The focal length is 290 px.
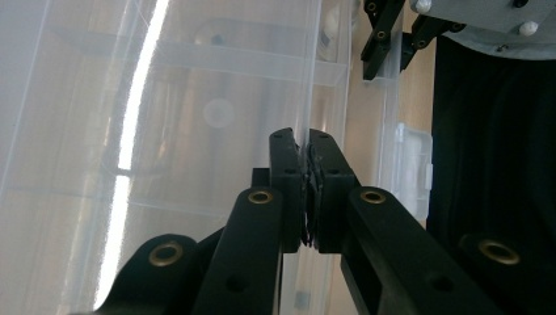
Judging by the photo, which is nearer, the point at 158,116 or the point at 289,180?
the point at 289,180

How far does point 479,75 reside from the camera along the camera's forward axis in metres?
0.335

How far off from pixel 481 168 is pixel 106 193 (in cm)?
35.9

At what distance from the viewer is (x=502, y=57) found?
329 millimetres

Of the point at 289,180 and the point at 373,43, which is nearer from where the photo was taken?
the point at 289,180

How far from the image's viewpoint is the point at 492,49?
0.340 meters

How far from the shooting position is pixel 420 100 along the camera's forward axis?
299 millimetres

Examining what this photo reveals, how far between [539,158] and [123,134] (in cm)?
36.8

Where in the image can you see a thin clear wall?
(314, 79)

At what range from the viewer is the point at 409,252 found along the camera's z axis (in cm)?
5.9

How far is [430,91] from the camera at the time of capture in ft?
0.985

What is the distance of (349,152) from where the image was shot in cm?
29.0

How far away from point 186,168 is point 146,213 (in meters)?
0.052

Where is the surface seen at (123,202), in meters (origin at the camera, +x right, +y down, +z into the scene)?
(-0.134, 0.039, 0.247)

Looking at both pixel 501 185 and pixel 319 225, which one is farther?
pixel 501 185

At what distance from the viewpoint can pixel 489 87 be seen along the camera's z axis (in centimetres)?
31.3

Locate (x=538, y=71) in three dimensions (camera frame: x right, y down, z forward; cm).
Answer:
(26.2, -8.7, 28.5)

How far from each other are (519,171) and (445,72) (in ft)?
0.538
